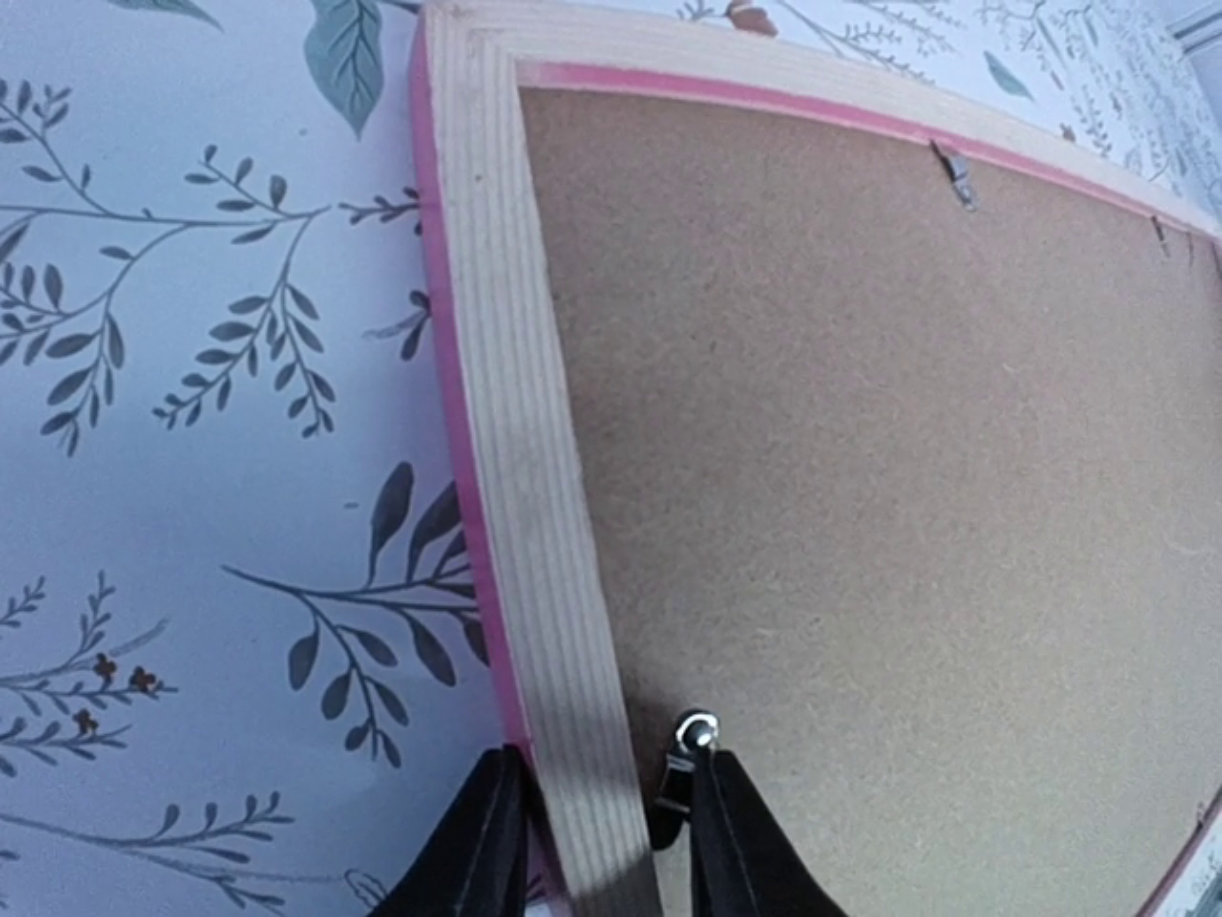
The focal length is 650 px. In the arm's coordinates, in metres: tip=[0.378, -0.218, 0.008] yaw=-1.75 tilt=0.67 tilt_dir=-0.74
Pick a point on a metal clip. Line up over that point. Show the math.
Metal clip: pixel (957, 167)
Spot straight below the gripper: (607, 779)
Gap right in the picture: about 0.100 m
Gap up in the picture: about 0.132 m
Picture right, in the arm's axes = (cos(yaw), sin(yaw)) = (cos(-1.75), sin(-1.75)) = (-0.178, -0.984)
Picture up, in the arm's axes = (-sin(yaw), cos(yaw)) = (0.984, -0.178)
Move = gap right * picture right + gap up * picture up = 0.100 * (-0.178, -0.984) + 0.132 * (0.984, -0.178) = (0.112, -0.122) m
New position = tip + move = (0.378, -0.218) + (0.112, -0.122) = (0.490, -0.340) m
Distance to move = sqrt(0.112^2 + (-0.122)^2) = 0.166 m
Already lined up (within 0.02 m)? 0.166 >= 0.02, so no
